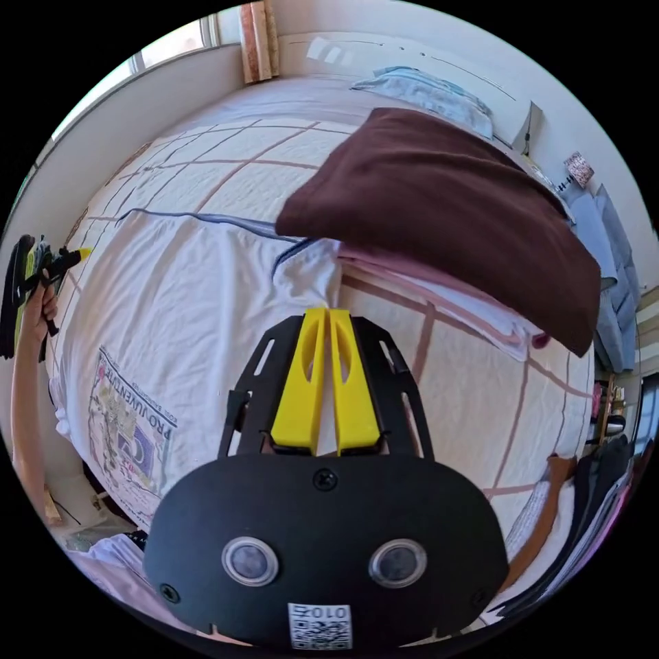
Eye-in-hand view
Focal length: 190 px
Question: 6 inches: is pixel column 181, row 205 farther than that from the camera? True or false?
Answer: True

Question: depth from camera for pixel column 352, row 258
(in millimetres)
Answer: Somewhere near 167 millimetres.

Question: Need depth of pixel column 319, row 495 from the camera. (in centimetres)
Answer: Looks like 4.1 centimetres.

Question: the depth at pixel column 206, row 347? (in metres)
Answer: It's 0.176 metres away.

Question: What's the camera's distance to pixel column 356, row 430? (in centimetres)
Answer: The depth is 6.3 centimetres.

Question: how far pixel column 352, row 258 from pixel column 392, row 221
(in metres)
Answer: Around 0.063 metres, point to point.

